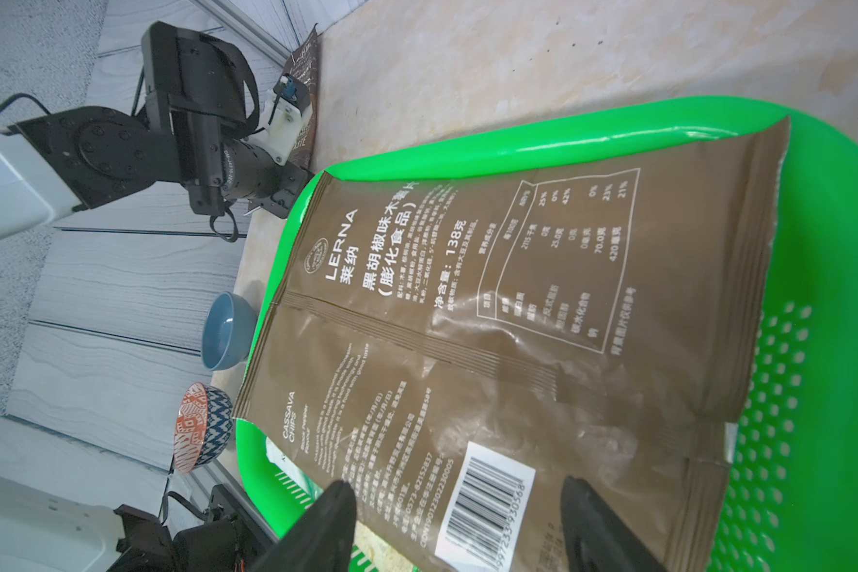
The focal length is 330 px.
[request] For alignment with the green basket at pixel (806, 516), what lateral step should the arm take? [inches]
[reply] right 4.0 inches
